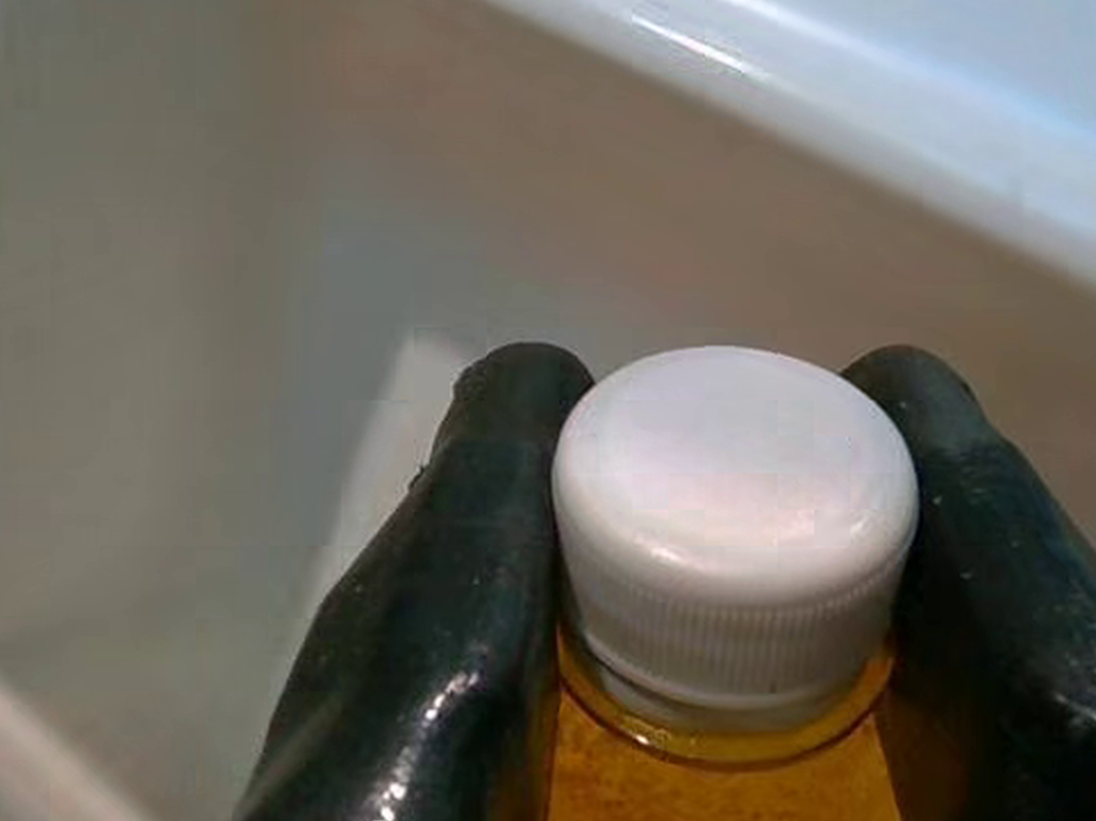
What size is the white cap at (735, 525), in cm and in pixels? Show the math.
Real size ≈ 3.0 cm
Edge pixels: (735, 349), (735, 728)
Apparent size = 728 − 349 = 379 px
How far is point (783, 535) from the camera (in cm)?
6.3
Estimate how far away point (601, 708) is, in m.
0.069
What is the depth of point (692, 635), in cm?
6.2
